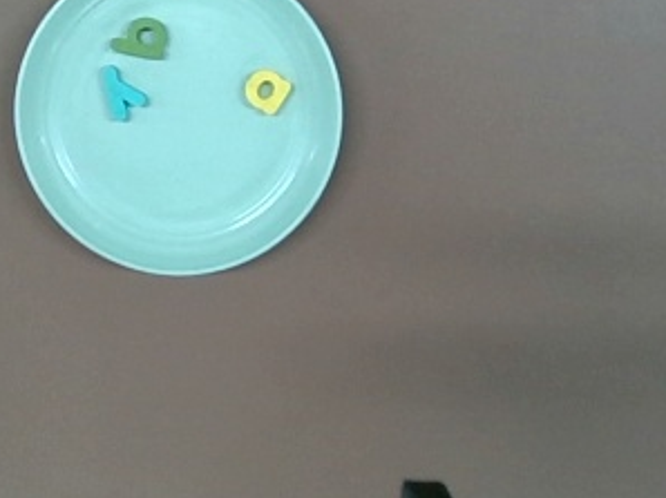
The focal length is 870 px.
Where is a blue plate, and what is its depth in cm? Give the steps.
Pixel: (193, 186)
Edges: (16, 112), (340, 112)
Apparent size = 340 - 16 = 324 px
Actual size ≈ 19.8 cm
Distance from the camera = focal length · actual size / apparent size = 870 · 19.8 / 324 = 53.2 cm
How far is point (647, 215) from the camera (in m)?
0.558
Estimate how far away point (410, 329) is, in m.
0.575
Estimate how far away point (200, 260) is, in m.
0.551
